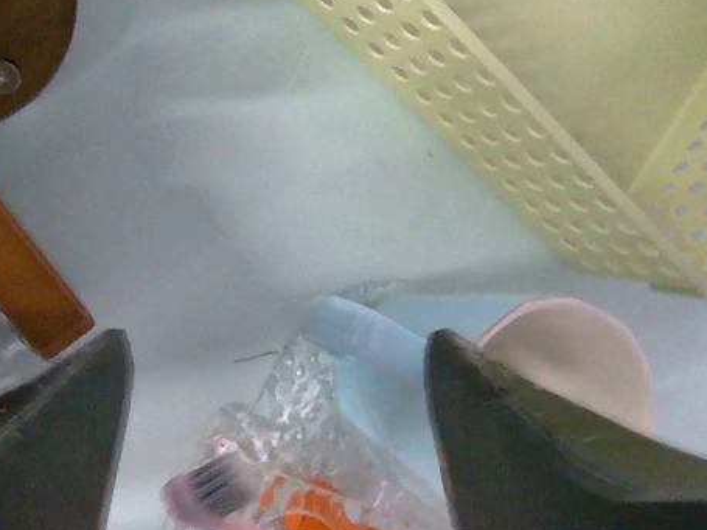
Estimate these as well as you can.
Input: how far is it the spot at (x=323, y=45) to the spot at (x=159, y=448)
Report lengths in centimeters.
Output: Somewhere around 19.0 centimeters.
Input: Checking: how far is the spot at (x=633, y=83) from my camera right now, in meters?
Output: I'd estimate 0.375 meters.
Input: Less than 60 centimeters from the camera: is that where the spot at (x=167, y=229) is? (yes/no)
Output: Yes.
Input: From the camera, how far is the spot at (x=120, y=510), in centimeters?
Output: Approximately 9.6 centimeters.
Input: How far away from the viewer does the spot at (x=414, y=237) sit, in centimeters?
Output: It's about 32.4 centimeters away.
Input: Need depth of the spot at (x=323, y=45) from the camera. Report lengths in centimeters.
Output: It's 30.1 centimeters away.
